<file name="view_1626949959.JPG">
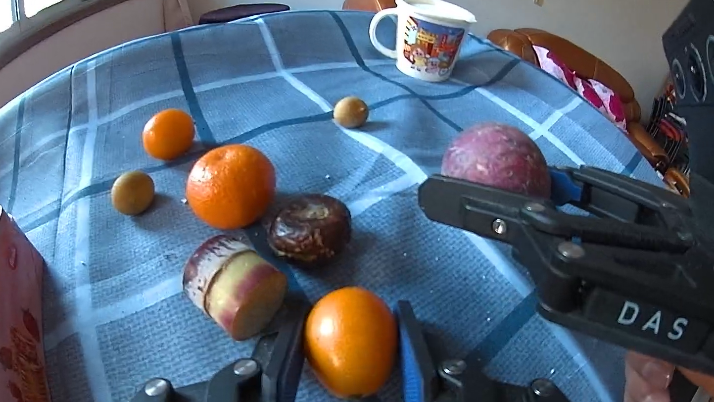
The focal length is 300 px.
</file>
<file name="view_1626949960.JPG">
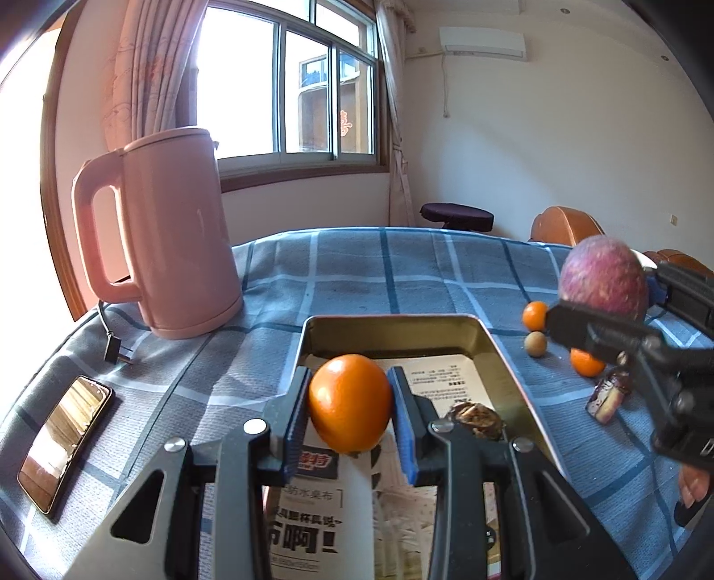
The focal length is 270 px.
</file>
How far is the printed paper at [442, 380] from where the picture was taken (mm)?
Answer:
roughly 216 millimetres
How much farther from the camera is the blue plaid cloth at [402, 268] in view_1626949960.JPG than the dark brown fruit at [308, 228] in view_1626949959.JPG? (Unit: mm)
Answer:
237 millimetres
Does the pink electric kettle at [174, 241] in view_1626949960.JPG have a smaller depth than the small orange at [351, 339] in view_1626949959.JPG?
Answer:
no
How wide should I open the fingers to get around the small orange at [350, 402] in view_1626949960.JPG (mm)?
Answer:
roughly 31 millimetres
